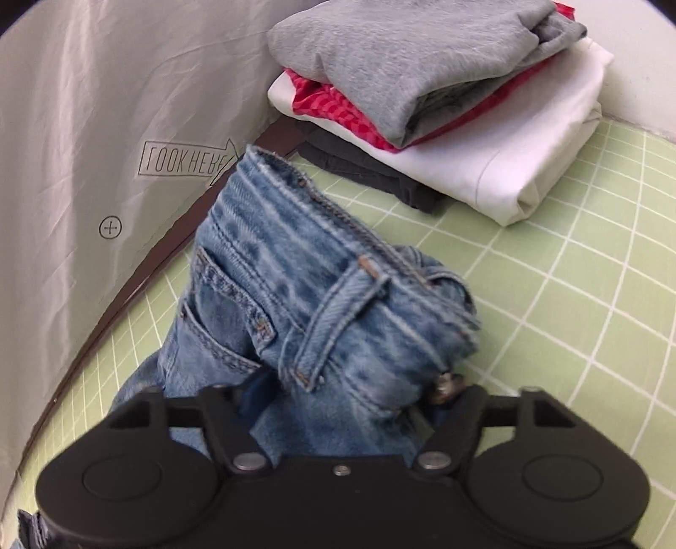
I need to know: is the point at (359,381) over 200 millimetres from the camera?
no
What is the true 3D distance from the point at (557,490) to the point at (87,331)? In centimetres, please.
Best guess: 45.4 centimetres.
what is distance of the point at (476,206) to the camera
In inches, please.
Around 7.2 inches.
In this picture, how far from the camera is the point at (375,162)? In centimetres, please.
24.1 centimetres or so.
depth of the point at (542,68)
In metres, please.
0.167 metres, roughly.
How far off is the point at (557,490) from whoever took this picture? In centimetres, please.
Looks like 4.0 centimetres.
